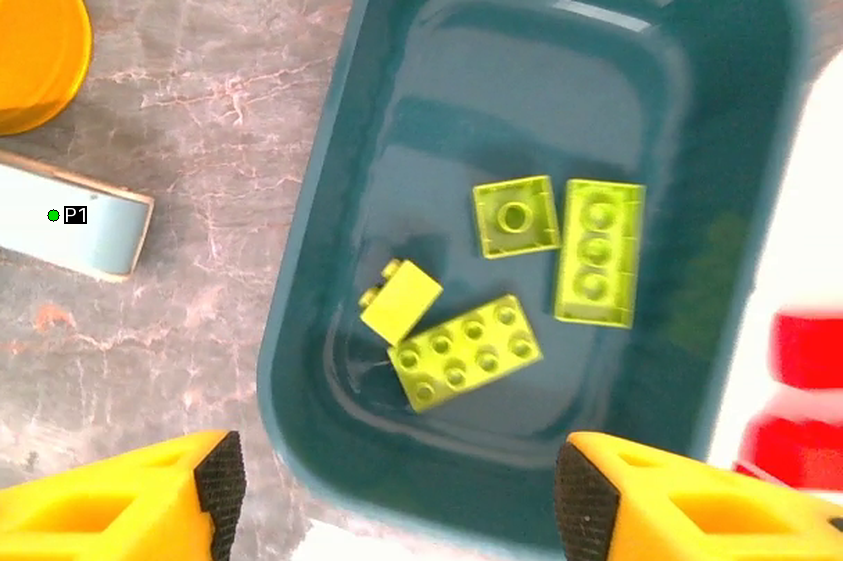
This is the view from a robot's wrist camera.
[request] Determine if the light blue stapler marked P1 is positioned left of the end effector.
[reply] Yes
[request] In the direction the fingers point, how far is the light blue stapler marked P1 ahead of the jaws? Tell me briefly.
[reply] 13.1 cm.
